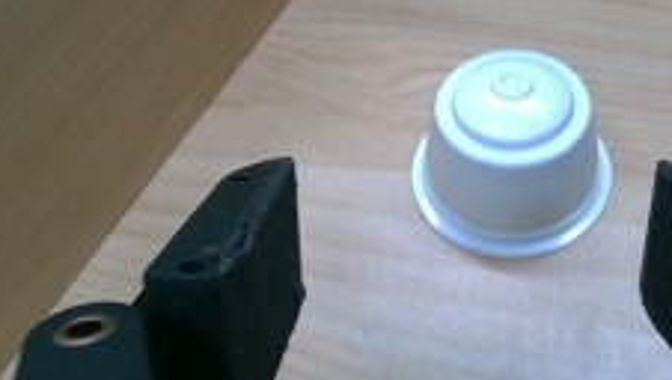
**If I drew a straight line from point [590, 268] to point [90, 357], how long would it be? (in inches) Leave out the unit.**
4.8

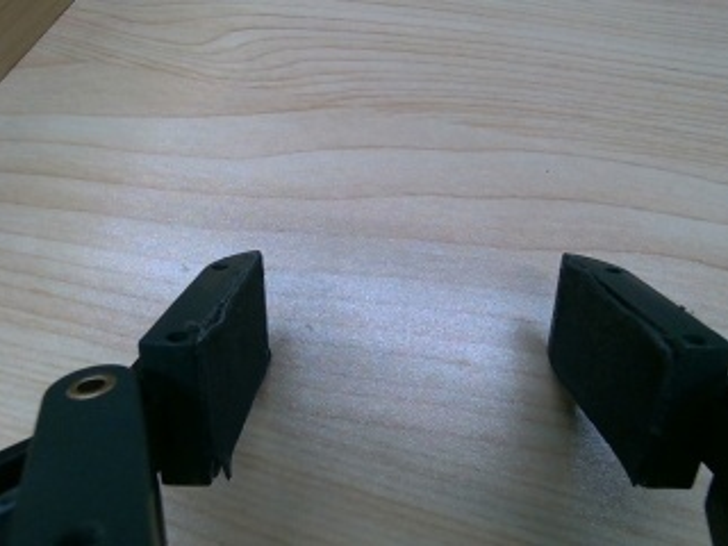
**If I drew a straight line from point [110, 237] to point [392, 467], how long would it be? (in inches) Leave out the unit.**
3.4

